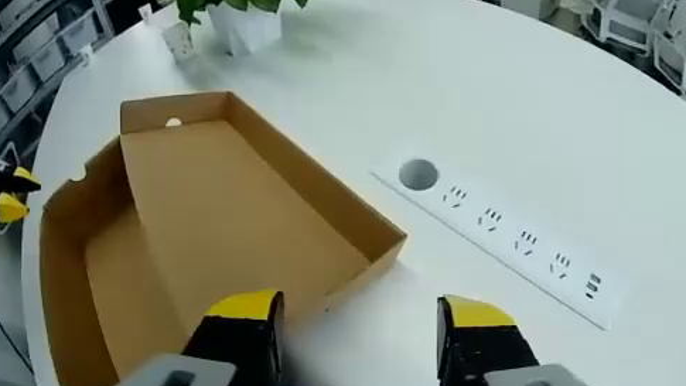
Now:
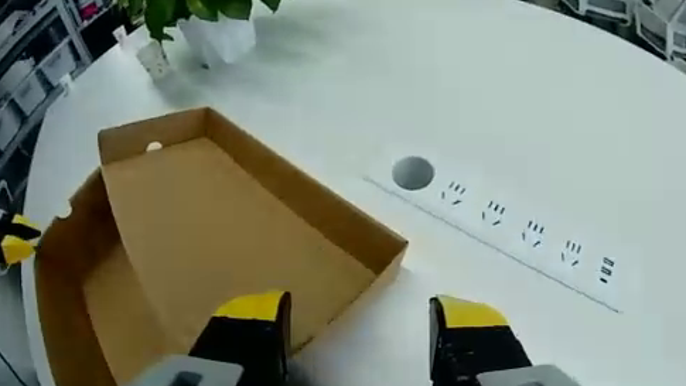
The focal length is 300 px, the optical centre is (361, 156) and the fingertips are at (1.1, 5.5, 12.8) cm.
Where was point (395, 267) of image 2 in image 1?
[390, 258]
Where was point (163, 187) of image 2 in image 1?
[180, 161]
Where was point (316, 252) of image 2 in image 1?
[317, 236]
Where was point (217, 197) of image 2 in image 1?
[231, 176]
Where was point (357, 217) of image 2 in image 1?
[361, 207]
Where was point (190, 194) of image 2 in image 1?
[205, 170]
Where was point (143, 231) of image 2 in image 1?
[159, 200]
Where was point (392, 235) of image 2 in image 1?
[392, 228]
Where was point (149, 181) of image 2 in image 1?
[167, 155]
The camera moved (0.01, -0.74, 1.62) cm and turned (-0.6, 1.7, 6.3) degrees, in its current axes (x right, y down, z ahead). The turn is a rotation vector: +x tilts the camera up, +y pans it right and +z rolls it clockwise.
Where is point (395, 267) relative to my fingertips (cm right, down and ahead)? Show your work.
Match in image 1: (390, 258)
Lens distortion: too large to triangulate
Depth ≈ 19.7 cm
Right of the camera ≈ 2.3 cm
Down from the camera ≈ 7.7 cm
Offset = (right, down, depth) − fingertips = (2.3, 7.7, 19.7) − (1.1, 5.5, 12.8) = (1.2, 2.2, 6.9) cm
Between the fingers? no
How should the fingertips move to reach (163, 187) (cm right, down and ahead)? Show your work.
Match in image 1: (180, 161)
Lens distortion: too large to triangulate
Depth ≈ 24.2 cm
Right of the camera ≈ -19.1 cm
Down from the camera ≈ 3.0 cm
Offset = (right, down, depth) − fingertips = (-19.1, 3.0, 24.2) − (1.1, 5.5, 12.8) = (-20.2, -2.5, 11.4) cm
Between the fingers? no
